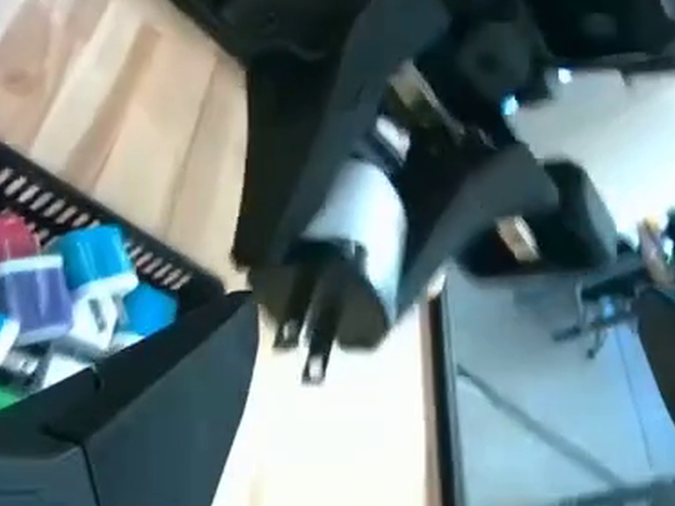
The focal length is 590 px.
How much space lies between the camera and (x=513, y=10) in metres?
0.161

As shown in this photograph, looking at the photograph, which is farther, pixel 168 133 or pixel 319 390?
pixel 319 390

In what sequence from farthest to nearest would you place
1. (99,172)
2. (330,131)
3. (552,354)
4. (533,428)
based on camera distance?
(552,354) → (533,428) → (99,172) → (330,131)

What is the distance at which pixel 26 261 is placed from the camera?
0.940 feet

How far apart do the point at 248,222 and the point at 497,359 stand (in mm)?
3010

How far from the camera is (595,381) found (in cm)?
417.3

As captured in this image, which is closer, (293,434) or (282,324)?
(282,324)

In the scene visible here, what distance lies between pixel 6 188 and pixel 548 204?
0.264 m

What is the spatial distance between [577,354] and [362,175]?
4360 millimetres

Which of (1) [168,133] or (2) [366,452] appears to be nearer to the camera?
(1) [168,133]

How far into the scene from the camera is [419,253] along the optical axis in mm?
153

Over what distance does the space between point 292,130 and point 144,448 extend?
0.086 m

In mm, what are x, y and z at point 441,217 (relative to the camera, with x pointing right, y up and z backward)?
(28, 10, -158)

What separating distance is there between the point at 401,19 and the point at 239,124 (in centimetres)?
42.1

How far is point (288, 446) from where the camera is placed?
17.71 inches

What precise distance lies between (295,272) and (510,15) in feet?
0.317

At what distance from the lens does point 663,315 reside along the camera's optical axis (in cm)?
9.6

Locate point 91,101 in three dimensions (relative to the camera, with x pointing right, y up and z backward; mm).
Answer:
(-165, 104, -420)

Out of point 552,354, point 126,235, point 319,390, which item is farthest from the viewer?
point 552,354

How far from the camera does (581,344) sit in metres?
4.214

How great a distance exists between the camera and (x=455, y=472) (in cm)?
58.8

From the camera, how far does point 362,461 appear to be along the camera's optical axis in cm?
50.9

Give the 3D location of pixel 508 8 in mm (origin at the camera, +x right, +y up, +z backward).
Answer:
(48, 69, -160)
